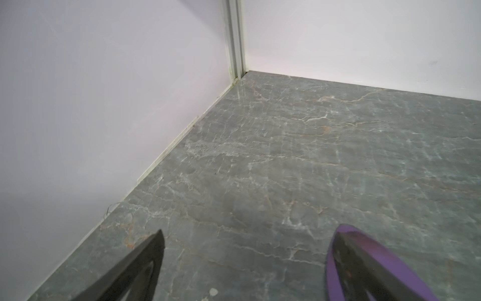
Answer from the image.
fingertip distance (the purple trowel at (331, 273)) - 0.106 m
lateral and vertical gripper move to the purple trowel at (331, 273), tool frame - right by 0.077 m / down by 0.070 m
